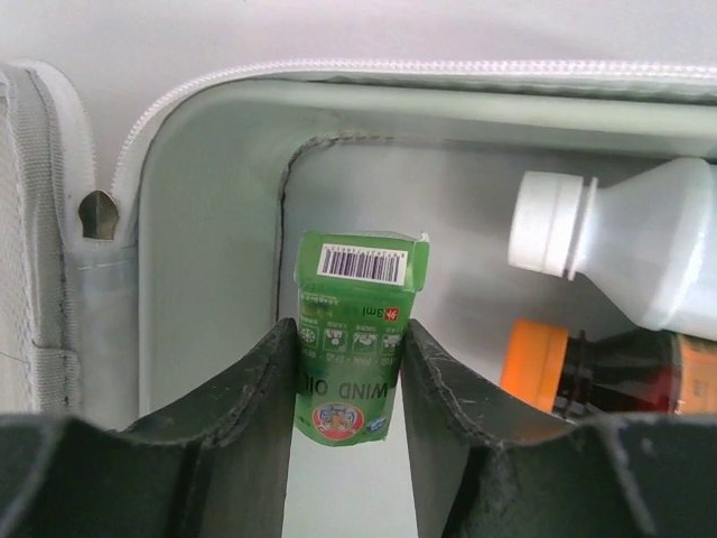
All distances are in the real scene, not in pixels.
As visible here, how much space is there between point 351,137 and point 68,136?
0.302 ft

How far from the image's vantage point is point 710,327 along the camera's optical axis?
117mm

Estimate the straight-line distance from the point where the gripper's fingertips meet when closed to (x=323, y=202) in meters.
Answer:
0.06

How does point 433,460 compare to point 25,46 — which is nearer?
point 433,460

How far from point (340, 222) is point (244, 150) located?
4.6 centimetres

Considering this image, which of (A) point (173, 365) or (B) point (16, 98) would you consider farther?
(A) point (173, 365)

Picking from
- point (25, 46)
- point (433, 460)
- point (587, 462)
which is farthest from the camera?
point (25, 46)

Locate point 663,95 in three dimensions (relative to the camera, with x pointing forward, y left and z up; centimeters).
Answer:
(8.3, -5.3, 3.0)

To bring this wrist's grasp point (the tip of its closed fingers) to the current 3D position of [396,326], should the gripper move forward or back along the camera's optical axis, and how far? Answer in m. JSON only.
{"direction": "back", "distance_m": 0.026}

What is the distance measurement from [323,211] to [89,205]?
8.5 cm

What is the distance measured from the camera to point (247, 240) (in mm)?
181

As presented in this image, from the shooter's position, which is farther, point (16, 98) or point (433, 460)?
point (16, 98)

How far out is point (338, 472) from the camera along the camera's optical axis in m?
0.21

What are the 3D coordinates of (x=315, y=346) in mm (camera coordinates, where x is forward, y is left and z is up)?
(127, 11, -20)

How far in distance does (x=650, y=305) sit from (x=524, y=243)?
3.4 cm

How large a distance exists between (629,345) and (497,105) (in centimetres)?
8.1

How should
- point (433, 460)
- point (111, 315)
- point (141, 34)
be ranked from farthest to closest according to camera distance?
1. point (141, 34)
2. point (111, 315)
3. point (433, 460)

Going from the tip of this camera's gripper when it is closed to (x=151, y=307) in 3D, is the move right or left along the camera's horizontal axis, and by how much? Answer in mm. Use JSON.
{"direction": "left", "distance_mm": 59}

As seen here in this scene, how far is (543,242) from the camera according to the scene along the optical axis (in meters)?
0.13

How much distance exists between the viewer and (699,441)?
0.03 meters

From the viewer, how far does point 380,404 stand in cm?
13.1

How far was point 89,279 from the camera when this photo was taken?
130 millimetres

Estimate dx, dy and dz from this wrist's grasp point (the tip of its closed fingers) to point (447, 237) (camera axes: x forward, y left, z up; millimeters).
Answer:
(24, -35, 30)

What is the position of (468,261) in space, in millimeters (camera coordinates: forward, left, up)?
(172, -39, 3)

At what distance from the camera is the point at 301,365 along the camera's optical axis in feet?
0.43

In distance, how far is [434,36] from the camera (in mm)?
169

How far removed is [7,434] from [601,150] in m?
0.16
